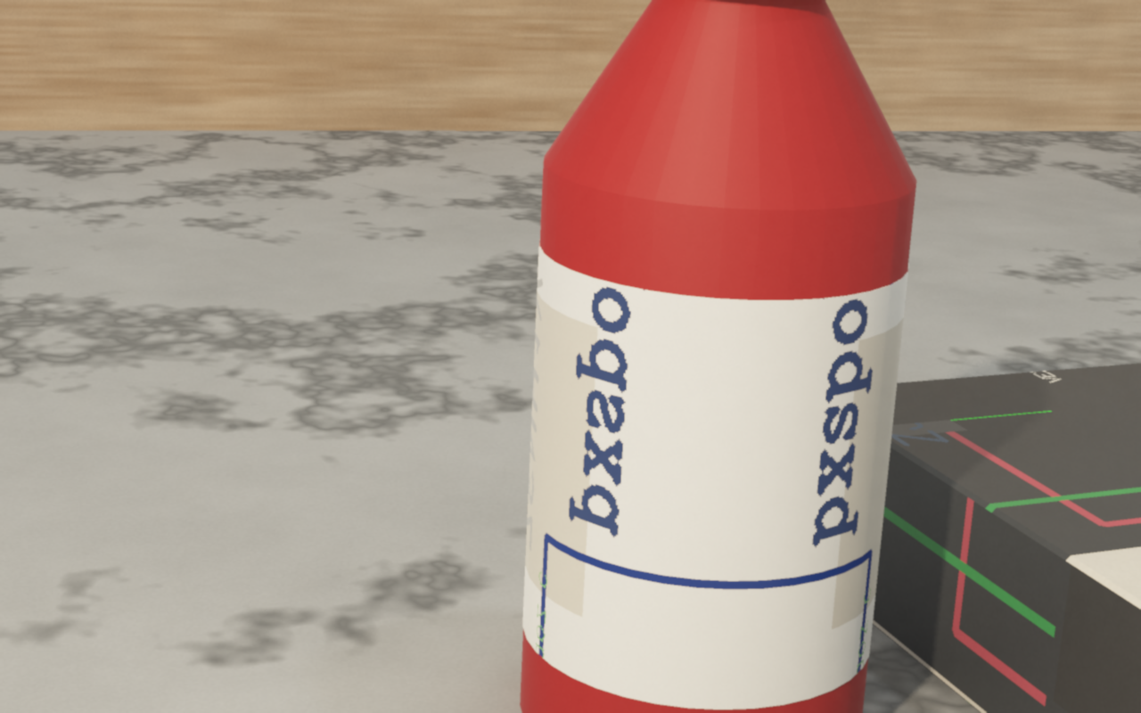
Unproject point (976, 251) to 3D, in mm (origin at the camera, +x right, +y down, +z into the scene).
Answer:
(142, -37, 670)

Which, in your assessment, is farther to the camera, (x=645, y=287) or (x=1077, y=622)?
(x=1077, y=622)

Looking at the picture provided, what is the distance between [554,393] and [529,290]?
0.957 ft

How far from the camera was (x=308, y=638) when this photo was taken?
35.2cm

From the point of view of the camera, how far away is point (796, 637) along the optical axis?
0.300 m

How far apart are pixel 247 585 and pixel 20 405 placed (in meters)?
0.123

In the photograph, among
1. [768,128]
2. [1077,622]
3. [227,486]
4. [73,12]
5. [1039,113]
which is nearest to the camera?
[768,128]

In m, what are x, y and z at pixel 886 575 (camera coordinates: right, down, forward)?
(0.060, 0.041, 0.362)

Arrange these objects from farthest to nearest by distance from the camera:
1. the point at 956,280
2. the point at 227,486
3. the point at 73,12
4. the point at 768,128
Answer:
the point at 73,12, the point at 956,280, the point at 227,486, the point at 768,128

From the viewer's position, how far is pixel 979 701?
335 millimetres

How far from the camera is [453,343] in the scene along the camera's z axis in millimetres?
535

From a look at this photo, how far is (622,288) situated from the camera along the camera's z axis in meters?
0.286

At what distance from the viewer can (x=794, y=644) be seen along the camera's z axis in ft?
0.986

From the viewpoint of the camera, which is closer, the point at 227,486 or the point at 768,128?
the point at 768,128

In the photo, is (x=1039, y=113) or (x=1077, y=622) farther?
(x=1039, y=113)

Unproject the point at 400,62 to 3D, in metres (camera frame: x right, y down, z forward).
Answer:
(-0.073, -0.127, 0.829)

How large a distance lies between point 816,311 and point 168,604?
0.485ft

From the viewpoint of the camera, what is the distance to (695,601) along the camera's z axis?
11.61 inches

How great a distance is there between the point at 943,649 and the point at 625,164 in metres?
0.117

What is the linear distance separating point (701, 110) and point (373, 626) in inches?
5.06

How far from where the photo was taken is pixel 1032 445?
360 millimetres

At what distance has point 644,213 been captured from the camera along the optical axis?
0.281m
